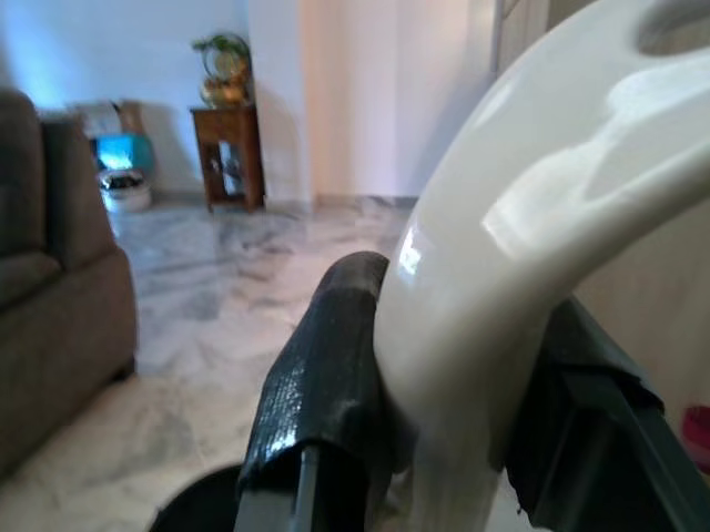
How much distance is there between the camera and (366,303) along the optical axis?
0.218 feet

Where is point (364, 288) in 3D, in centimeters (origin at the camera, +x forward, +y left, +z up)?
(6.8, -0.1, -0.4)

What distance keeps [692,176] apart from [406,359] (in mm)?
38

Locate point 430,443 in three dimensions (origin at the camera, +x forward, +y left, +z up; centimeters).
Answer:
(6.2, -1.0, -2.5)

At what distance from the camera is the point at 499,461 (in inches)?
2.78

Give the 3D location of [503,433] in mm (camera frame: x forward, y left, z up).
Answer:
(66, -22, -25)

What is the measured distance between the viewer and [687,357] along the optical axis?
94.8 cm

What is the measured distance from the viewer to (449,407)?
58 mm

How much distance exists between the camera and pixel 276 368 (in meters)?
0.06

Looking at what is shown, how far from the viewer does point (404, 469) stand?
0.07 meters

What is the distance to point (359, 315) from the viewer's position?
65 millimetres

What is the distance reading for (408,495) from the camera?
0.07m

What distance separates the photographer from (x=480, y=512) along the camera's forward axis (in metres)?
0.08
